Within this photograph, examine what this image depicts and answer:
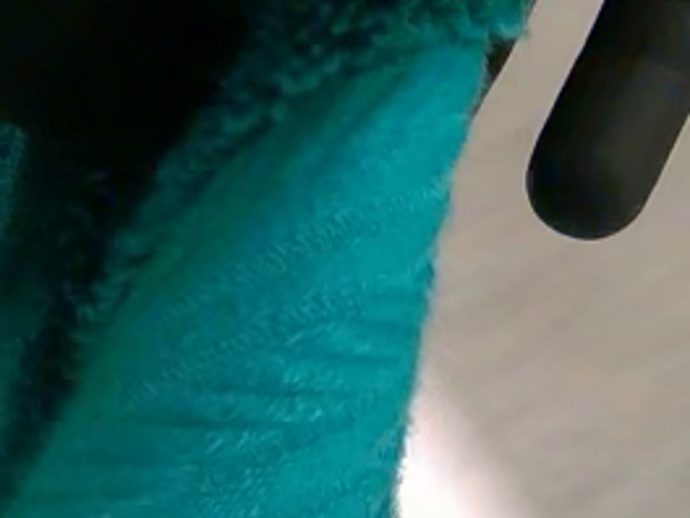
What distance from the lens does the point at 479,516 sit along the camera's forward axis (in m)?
0.575

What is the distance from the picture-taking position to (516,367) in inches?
25.70

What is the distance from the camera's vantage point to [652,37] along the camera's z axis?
0.403 feet

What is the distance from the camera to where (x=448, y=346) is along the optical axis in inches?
25.97

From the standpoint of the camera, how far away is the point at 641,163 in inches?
4.85

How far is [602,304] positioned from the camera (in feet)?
2.042

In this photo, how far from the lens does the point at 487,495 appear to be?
0.597 m

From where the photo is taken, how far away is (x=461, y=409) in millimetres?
629

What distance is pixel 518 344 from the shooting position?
64.7 cm

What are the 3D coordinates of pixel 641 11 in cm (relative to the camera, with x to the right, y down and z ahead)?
(3.5, -2.9, 12.3)
